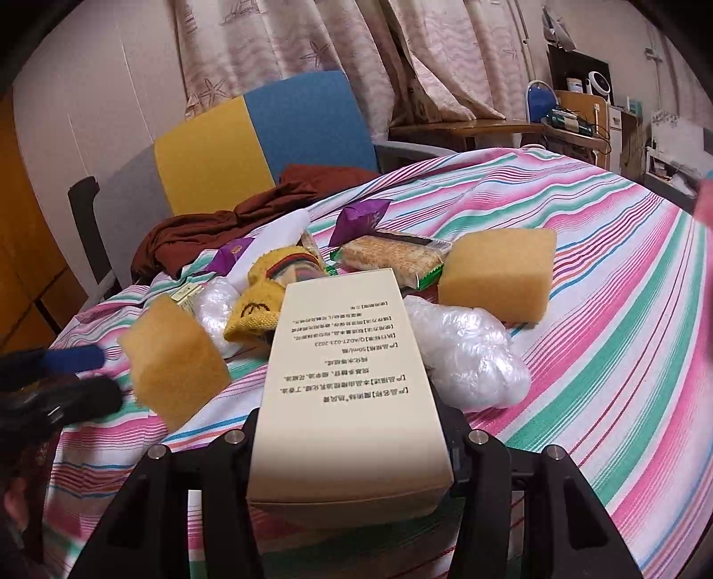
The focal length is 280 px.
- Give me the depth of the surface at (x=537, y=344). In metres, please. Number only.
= 0.12
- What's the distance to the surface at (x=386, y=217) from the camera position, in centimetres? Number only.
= 29
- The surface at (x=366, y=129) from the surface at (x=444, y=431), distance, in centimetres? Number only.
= 102
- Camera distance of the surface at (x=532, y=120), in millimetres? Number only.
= 1086
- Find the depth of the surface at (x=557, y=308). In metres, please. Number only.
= 0.13
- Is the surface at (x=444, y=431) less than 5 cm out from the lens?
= No.
